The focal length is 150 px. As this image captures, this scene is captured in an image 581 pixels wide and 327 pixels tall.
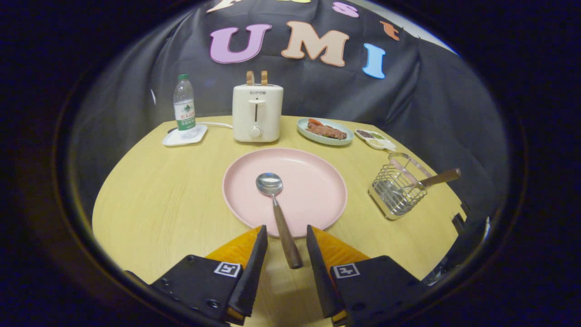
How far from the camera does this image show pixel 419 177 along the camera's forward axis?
0.364 m

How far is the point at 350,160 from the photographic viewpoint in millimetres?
380

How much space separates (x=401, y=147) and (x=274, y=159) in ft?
2.043

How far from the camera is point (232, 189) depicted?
21.8 centimetres

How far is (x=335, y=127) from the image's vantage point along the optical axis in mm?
545

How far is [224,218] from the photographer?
18.6 centimetres

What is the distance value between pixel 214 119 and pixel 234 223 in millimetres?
471

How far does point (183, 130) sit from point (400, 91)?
1.141 m

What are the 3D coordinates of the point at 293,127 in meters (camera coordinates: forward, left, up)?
(0.501, 0.001, 0.170)

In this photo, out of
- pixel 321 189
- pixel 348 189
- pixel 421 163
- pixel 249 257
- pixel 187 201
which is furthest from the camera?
pixel 421 163

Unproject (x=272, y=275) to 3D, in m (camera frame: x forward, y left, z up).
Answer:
(0.125, 0.025, -0.138)

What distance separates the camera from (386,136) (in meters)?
0.654

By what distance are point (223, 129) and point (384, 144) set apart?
588 millimetres

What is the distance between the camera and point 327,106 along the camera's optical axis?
695mm

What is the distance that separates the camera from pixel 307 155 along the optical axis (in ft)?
1.014

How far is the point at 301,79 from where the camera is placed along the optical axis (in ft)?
1.914

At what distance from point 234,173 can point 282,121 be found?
371 mm

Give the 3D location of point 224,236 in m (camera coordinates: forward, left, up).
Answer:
(0.162, 0.092, -0.101)

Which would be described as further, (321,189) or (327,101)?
(327,101)

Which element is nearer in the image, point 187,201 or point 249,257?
point 249,257

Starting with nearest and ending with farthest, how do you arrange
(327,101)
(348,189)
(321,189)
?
(321,189), (348,189), (327,101)

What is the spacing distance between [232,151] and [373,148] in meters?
0.465
